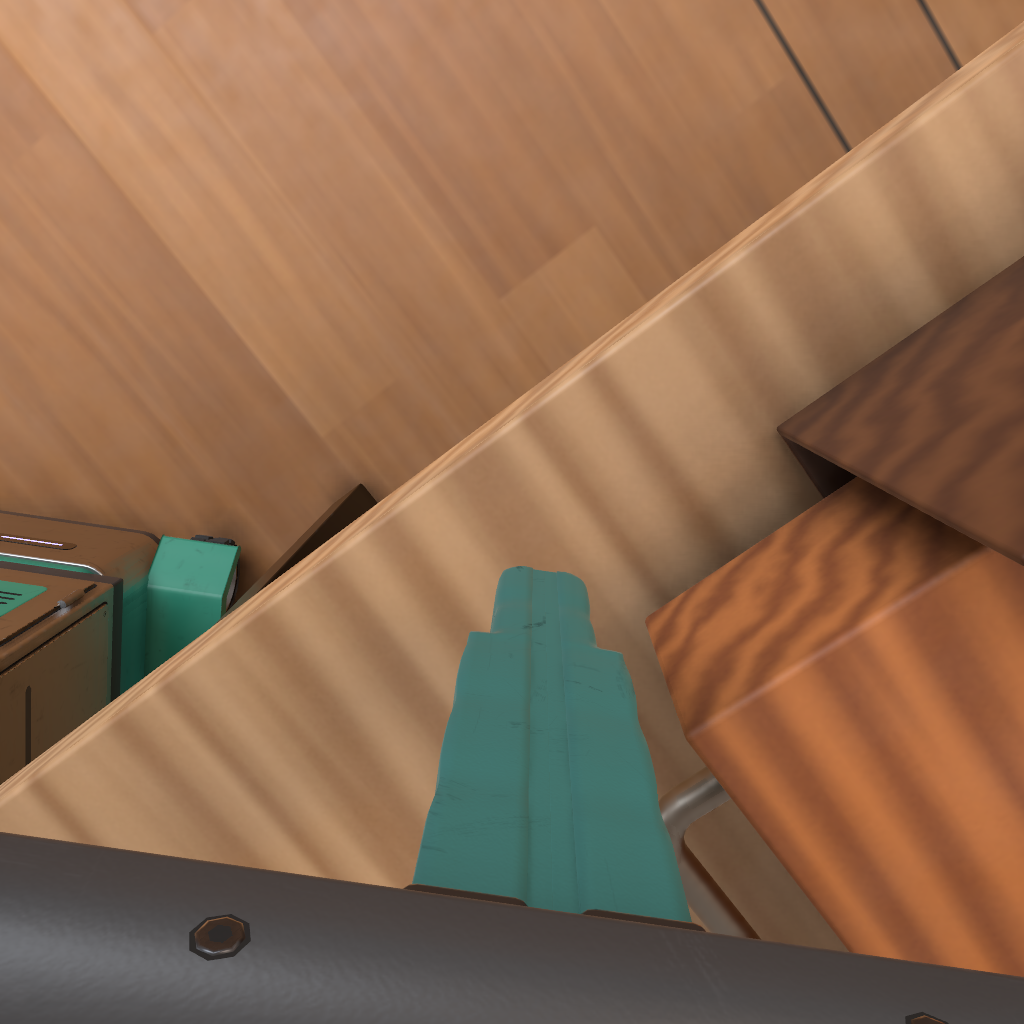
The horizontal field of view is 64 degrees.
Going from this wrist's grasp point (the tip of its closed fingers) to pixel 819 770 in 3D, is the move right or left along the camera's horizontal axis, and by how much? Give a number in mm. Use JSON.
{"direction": "right", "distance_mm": 62}

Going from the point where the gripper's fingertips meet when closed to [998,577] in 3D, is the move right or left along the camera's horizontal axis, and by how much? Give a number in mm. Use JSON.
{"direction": "right", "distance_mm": 94}

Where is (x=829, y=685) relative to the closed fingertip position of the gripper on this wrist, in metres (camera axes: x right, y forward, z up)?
(0.062, -0.032, -0.011)

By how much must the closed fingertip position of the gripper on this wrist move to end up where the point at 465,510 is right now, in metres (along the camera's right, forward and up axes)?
(-0.021, 0.051, 0.026)

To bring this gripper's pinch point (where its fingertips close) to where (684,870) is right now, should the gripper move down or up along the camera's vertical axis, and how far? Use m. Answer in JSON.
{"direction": "down", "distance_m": 0.070}

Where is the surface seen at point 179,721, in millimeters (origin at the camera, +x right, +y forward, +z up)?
(-114, 279, -72)

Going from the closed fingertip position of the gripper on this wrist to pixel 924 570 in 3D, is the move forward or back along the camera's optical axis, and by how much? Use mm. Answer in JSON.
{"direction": "back", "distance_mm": 34}

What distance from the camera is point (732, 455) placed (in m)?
0.25

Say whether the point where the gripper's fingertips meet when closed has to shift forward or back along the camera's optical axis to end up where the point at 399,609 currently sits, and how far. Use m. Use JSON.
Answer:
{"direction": "forward", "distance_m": 0.060}

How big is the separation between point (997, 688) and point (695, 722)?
6.4 cm

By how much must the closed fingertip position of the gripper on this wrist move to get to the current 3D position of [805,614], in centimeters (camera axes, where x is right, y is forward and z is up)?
(6.2, -1.8, 0.2)

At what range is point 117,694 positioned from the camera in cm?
87.2

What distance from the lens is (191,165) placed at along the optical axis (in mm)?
948

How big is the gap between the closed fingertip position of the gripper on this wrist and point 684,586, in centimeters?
7.4

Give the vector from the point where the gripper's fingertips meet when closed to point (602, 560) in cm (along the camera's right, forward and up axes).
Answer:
(2.3, 5.4, 1.0)

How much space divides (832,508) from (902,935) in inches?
4.17

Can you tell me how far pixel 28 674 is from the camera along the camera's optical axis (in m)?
0.68

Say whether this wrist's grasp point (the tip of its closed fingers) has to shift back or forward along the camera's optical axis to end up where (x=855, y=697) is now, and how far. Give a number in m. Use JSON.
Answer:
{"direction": "back", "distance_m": 0.031}

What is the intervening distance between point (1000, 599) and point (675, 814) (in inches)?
3.79

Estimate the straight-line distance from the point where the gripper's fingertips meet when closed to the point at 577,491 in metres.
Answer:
0.06
